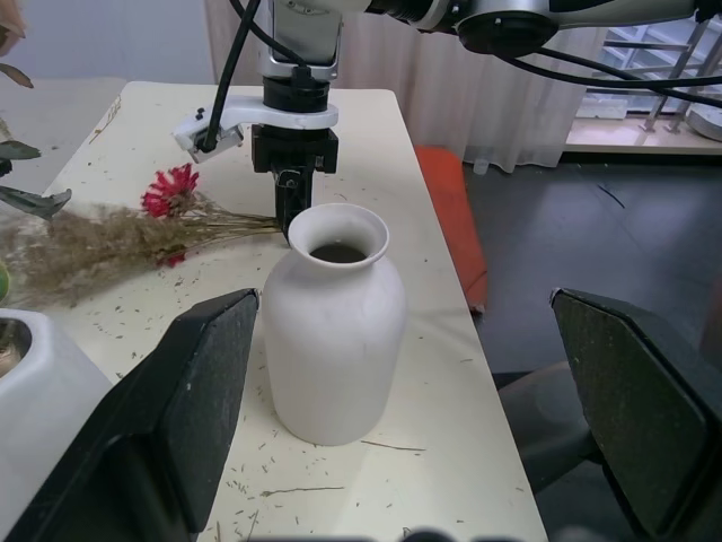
how much behind the spot at 304,453 is the spot at 465,330
(in metres) Just the number. -> 0.073
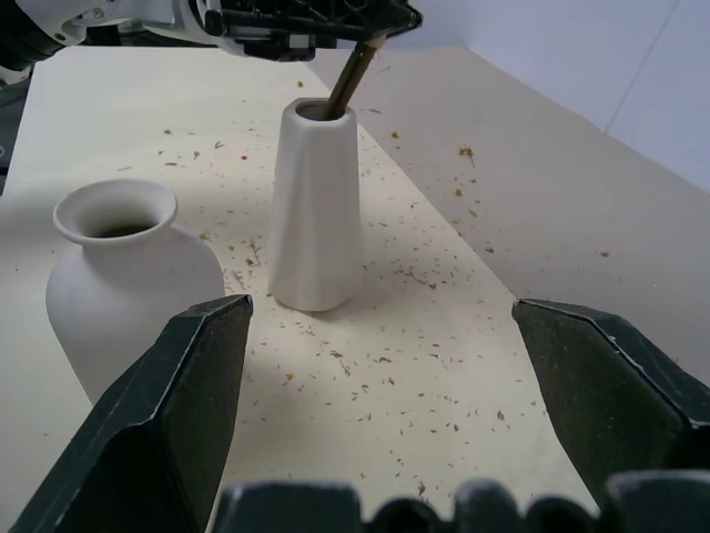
how much behind the spot at 462,350 is the spot at 685,153
(in metres) Just the number. -> 0.243
